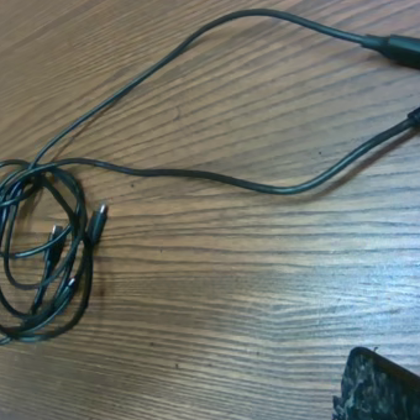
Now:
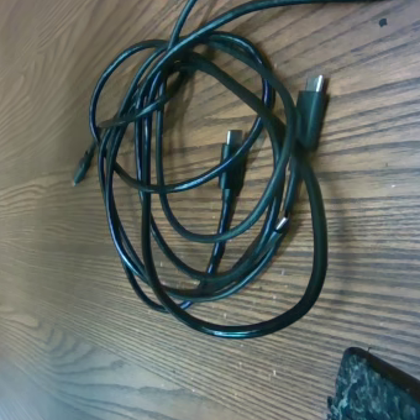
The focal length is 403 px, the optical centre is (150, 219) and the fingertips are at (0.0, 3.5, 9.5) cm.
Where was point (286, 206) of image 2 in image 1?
[75, 273]
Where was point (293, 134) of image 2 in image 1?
[86, 233]
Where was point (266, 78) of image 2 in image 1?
[79, 200]
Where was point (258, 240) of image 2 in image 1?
[57, 290]
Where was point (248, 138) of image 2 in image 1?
[64, 231]
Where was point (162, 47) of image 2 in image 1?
[25, 167]
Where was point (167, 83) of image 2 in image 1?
[24, 189]
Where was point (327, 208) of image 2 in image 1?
[96, 276]
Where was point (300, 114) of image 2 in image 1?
[91, 223]
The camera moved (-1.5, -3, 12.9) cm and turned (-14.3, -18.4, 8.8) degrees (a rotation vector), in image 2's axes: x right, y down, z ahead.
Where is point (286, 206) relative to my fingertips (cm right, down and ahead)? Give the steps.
Same point in image 1: (75, 273)
Lens distortion: small
With the camera's turn undone = (75, 273) rotated by (14.3, 18.4, -8.8) degrees = (207, 172)
Disparity in x = 207 - 286 = -79 px
Pixels from centre = 207 - 150 = 57 px
Depth = (focal length × move right - pixels from centre × move ahead) / disparity = (403 × (-1.5) - 57 × 12.9) / (-79) = (-604.5 - 735.3) / (-79) = -1339.8 / (-79) = 17.0 cm
Right of the camera = (x - centre x) × depth / focal length = (286 - 150) × 17.0 / 403 = 5.7 cm
Down from the camera = (y - centre y) × depth / focal length = (206 - 219) × 17.0 / 403 = -0.5 cm
Offset = (right, down, depth) - fingertips = (5.7, -0.5, 17.0) - (0.0, 3.5, 9.5) = (5.7, -4.0, 7.5) cm
Would the fingertips close on that exact spot? no
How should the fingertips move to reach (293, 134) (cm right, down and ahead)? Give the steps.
Same point in image 1: (86, 233)
Lens distortion: small
With the camera's turn undone = (86, 233) rotated by (14.3, 18.4, -8.8) degrees = (212, 130)
Disparity in x = 212 - 293 = -81 px
Pixels from centre = 212 - 150 = 62 px
Depth = (focal length × move right - pixels from centre × move ahead) / disparity = (403 × (-1.5) - 62 × 12.9) / (-81) = (-604.5 - 799.8) / (-81) = -1404.3 / (-81) = 17.3 cm
Right of the camera = (x - centre x) × depth / focal length = (293 - 150) × 17.3 / 403 = 6.1 cm
Down from the camera = (y - centre y) × depth / focal length = (134 - 219) × 17.3 / 403 = -3.6 cm
Offset = (right, down, depth) - fingertips = (6.1, -3.6, 17.3) - (0.0, 3.5, 9.5) = (6.1, -7.1, 7.8) cm
Would the fingertips close on that exact spot? no
